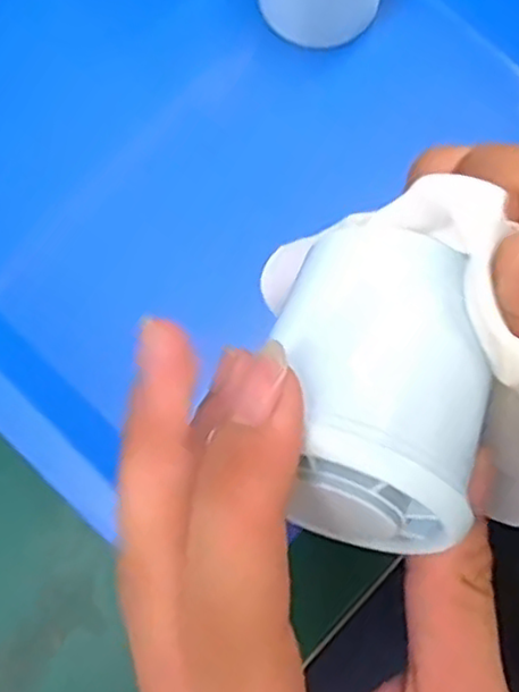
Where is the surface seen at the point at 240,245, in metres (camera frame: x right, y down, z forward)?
(-0.008, -0.047, 0.357)

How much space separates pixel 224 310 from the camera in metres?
0.351

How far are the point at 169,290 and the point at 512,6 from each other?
18.4 cm

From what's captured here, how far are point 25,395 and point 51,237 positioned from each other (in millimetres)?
87

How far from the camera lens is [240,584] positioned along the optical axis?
0.134 metres

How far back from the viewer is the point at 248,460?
136 mm

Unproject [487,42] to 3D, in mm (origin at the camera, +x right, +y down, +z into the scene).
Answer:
(94, -126, 309)

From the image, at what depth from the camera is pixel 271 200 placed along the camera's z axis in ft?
1.174

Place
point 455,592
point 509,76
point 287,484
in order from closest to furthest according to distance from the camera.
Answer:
1. point 287,484
2. point 455,592
3. point 509,76

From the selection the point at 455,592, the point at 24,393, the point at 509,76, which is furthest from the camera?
the point at 509,76

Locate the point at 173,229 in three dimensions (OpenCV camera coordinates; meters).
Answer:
(-0.038, -0.053, 0.349)

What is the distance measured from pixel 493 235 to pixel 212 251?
21.3 centimetres

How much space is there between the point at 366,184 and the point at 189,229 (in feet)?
0.273

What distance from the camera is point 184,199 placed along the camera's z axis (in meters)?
0.351

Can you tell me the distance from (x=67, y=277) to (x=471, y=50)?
19.4 cm

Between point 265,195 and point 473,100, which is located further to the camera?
point 265,195

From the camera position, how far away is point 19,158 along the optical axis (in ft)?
1.100

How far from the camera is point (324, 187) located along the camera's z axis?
1.159 ft

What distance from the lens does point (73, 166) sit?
34.2 centimetres

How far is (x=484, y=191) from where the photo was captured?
152mm

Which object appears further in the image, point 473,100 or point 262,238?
point 262,238

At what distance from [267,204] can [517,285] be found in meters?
0.211

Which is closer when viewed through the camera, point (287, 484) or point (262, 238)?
point (287, 484)
